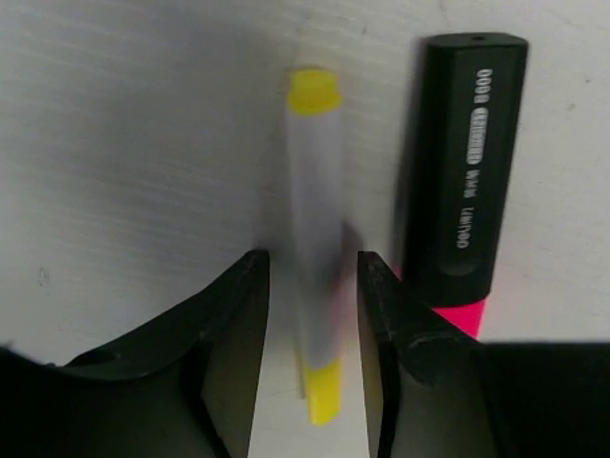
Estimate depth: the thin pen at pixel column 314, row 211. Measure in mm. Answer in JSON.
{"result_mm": 136}
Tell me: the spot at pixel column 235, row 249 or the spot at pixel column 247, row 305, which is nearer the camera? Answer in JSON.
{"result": "spot at pixel column 247, row 305"}
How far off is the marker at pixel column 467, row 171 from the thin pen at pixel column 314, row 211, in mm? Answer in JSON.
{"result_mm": 40}
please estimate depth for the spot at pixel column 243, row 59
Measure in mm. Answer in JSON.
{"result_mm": 117}
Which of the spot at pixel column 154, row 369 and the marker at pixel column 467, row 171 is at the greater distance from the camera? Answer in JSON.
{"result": "marker at pixel column 467, row 171"}
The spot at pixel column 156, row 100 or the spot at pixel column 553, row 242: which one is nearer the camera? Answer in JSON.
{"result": "spot at pixel column 156, row 100"}
